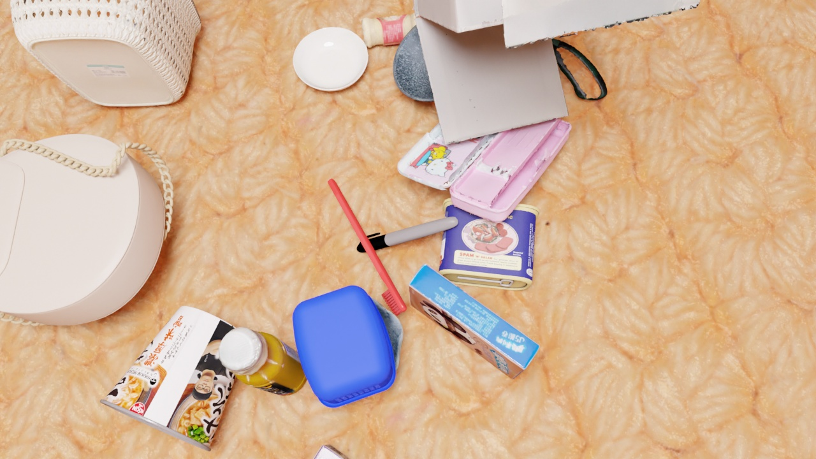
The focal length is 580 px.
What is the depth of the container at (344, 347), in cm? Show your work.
Edge pixels: (326, 293), (362, 398)
True size across the line of sight ≈ 11.7 cm
Size in pixels = √((362 − 326)² + (398 − 293)²) = 111 px
Depth = focal length × true size ÷ size in pixels = 580 × 11.7 ÷ 111 = 61.1 cm
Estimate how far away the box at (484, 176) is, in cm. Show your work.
Edge pixels: (398, 164), (556, 155)
True size across the line of sight ≈ 19.7 cm
Size in pixels = √((556 − 398)² + (164 − 155)²) = 158 px
Depth = focal length × true size ÷ size in pixels = 580 × 19.7 ÷ 158 = 72.3 cm
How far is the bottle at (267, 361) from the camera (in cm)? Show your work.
Edge pixels: (218, 349), (305, 378)
True size across the line of sight ≈ 9.4 cm
Size in pixels = √((305 − 218)² + (378 − 349)²) = 92 px
Depth = focal length × true size ÷ size in pixels = 580 × 9.4 ÷ 92 = 59.3 cm
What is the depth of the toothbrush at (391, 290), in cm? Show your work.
Edge pixels: (327, 181), (400, 313)
True size across the line of sight ≈ 18.4 cm
Size in pixels = √((400 − 327)² + (313 − 181)²) = 151 px
Depth = focal length × true size ÷ size in pixels = 580 × 18.4 ÷ 151 = 70.7 cm
